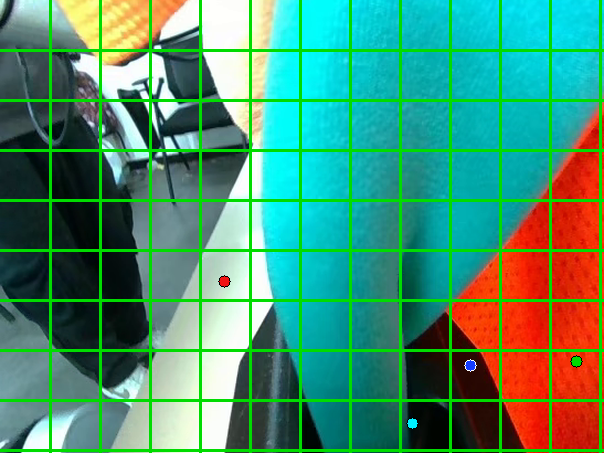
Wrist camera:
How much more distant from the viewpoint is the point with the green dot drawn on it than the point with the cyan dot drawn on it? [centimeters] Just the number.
2.2
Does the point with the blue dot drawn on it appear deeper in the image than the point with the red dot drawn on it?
no
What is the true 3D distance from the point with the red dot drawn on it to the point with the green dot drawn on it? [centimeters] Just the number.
29.6
